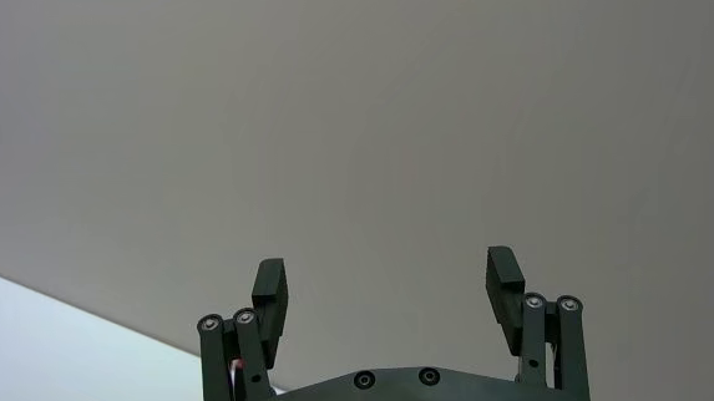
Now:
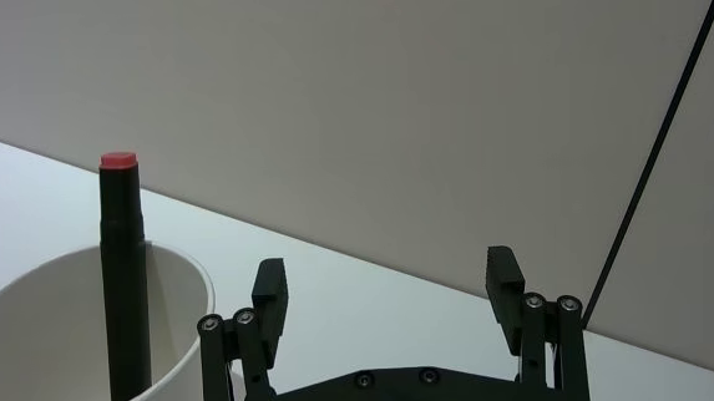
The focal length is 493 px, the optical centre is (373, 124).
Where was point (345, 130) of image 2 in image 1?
[424, 314]
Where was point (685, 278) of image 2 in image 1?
out of view
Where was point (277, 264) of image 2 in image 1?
on the gripper
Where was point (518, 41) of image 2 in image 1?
[594, 242]
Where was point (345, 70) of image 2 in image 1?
[428, 258]
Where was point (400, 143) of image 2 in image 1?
[479, 331]
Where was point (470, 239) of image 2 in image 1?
out of view
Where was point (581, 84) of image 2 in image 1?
[657, 283]
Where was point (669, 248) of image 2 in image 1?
out of view
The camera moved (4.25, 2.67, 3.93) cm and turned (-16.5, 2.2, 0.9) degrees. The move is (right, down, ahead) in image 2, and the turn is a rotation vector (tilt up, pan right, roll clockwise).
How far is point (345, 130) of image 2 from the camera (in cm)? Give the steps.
Match in image 1: (424, 314)
Lens distortion: small
With the camera's turn undone = (424, 314) rotated by (16.5, -2.2, -0.9) degrees = (404, 163)
Disparity in x = 404 − 345 = 59 px
Pixels from centre = 404 − 373 = 31 px
Depth = (focal length × move right − pixels from centre × move ahead) / disparity = (493 × 4.25 − 31 × 3.93) / 59 = (2095.25 − 121.83) / 59 = 1973.42 / 59 = 33.4 cm
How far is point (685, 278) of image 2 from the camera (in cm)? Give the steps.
Match in image 1: out of view, so can't triangulate
Depth ≈ 29.0 cm
